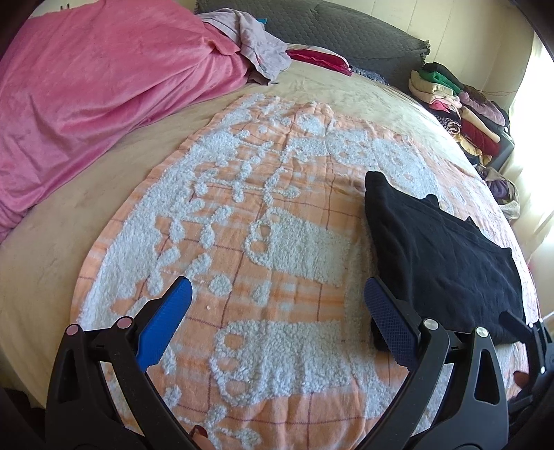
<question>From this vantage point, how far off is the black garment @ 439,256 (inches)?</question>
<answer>8 in</answer>
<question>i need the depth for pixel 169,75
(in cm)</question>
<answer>28 cm</answer>
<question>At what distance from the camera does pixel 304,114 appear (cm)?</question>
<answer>40 cm</answer>
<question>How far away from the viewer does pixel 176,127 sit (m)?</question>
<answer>0.34 m</answer>
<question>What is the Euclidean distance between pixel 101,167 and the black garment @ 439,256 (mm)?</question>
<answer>503 mm</answer>
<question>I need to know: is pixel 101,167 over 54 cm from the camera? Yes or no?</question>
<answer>No</answer>
